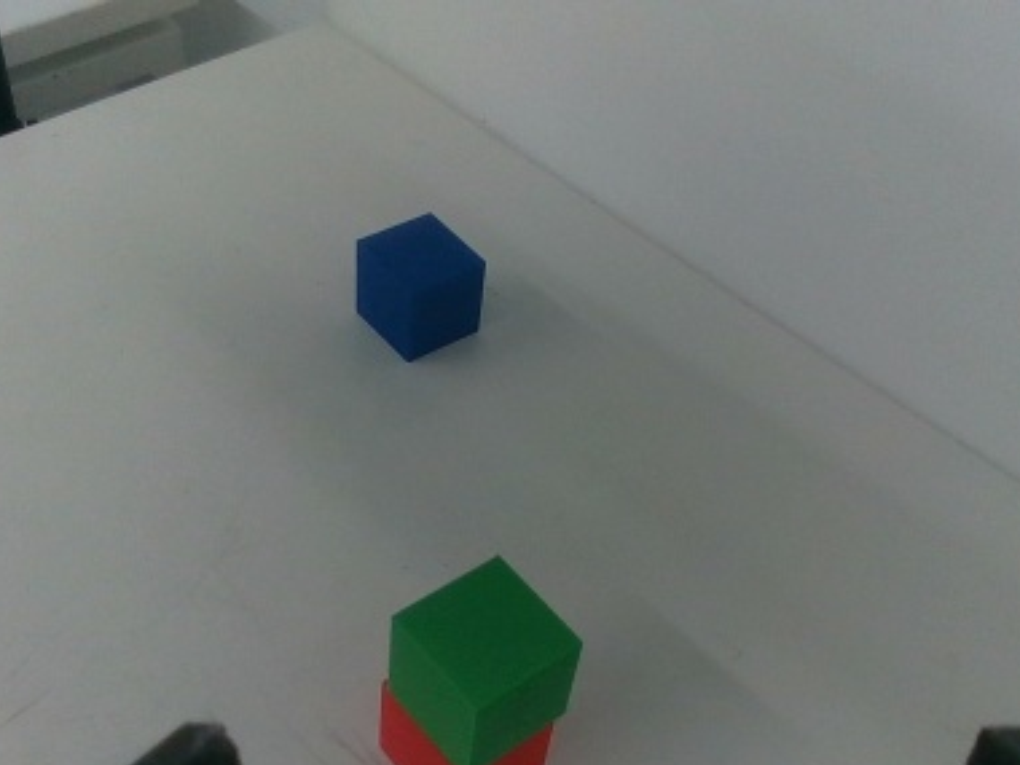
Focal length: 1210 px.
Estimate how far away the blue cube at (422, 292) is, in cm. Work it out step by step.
Actual size ≈ 6.9 cm
Endpoints: (393, 226), (446, 344)
Size in pixels = √((446 − 393)² + (344 − 226)²) = 129 px
Depth = focal length × actual size ÷ size in pixels = 1210 × 6.9 ÷ 129 = 64.7 cm
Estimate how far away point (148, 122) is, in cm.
78.1
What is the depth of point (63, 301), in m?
0.658
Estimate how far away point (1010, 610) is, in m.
0.604
